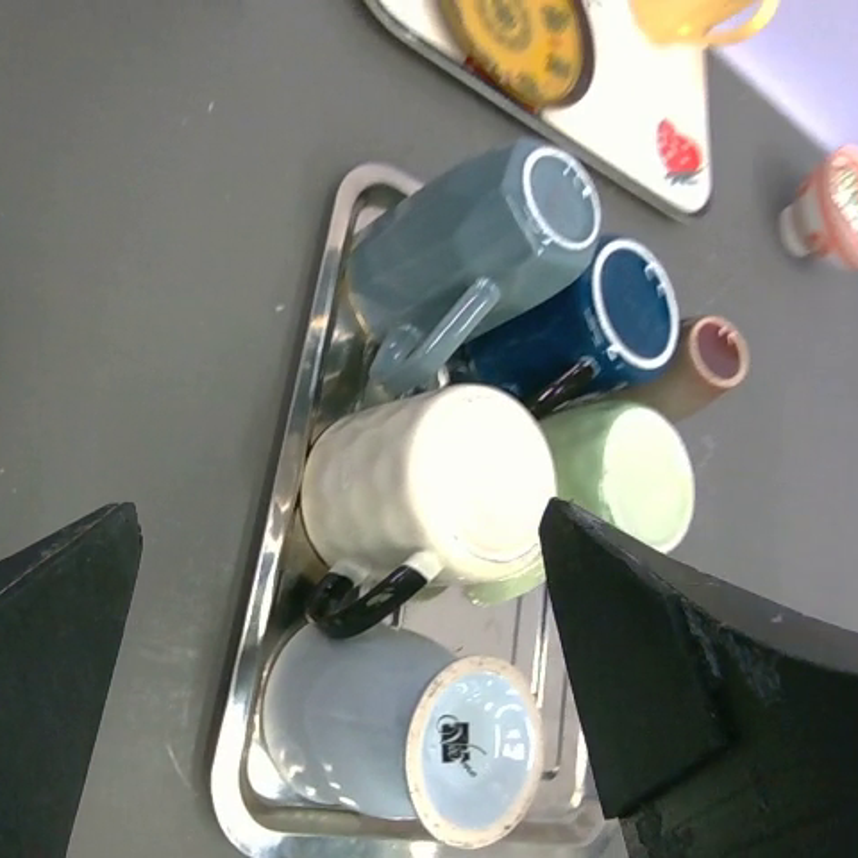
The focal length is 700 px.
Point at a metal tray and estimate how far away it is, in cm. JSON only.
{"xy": [270, 823], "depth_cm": 29.6}
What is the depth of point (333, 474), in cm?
31.4
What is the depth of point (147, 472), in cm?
30.0
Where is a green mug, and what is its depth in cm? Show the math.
Position in the image: (622, 465)
Endpoints: (545, 420), (694, 501)
Size in the image = √((694 − 545)² + (501 − 420)²) = 170 px
True size ≈ 8.6 cm
Depth = focal length × true size ÷ size in the image = 700 × 8.6 ÷ 170 = 35.4 cm
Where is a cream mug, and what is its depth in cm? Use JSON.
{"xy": [428, 487], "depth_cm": 27.0}
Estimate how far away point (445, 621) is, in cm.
37.1
